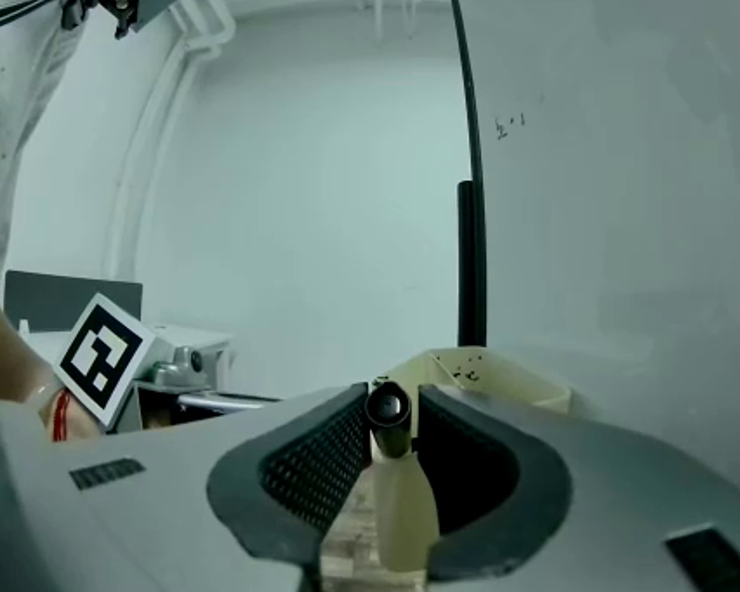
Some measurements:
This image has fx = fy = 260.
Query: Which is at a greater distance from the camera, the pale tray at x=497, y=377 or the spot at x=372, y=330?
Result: The spot at x=372, y=330 is the more distant one.
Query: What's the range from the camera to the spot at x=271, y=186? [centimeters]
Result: I'd estimate 154.3 cm.
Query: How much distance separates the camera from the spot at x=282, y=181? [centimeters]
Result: I'd say 153.8 cm.
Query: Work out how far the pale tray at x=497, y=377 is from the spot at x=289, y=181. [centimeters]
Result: About 167.0 cm, straight-line.
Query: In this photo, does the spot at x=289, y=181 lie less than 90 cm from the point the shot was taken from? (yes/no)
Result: No
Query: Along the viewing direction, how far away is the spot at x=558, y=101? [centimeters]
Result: It's about 11.1 cm away.
